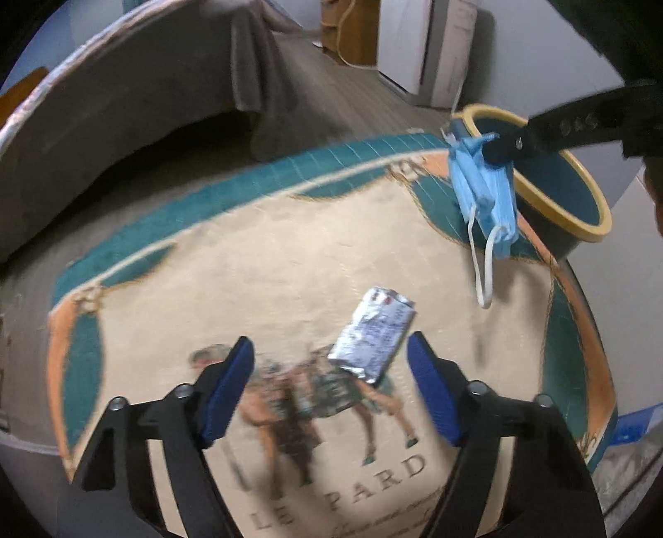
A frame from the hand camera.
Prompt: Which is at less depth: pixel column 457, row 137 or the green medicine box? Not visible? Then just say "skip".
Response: skip

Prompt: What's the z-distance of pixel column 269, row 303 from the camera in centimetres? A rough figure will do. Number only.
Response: 16

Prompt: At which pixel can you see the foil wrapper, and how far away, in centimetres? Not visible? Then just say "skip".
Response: column 375, row 331, 15 cm

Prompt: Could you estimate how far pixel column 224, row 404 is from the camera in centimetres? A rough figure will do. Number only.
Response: 7

